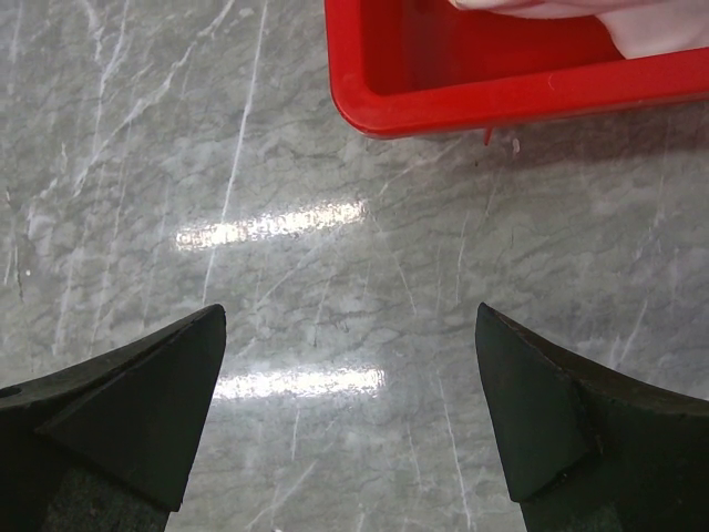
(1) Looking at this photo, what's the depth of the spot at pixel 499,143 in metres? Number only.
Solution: 0.225
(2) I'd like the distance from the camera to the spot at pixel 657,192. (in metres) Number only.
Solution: 0.209
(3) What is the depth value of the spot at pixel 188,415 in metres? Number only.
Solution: 0.119
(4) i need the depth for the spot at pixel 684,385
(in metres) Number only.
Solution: 0.209
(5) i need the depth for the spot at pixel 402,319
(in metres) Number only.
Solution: 0.240
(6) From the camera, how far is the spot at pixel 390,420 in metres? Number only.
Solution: 0.244
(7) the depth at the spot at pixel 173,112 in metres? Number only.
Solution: 0.269
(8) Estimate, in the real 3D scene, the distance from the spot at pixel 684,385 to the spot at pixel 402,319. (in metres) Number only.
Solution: 0.140
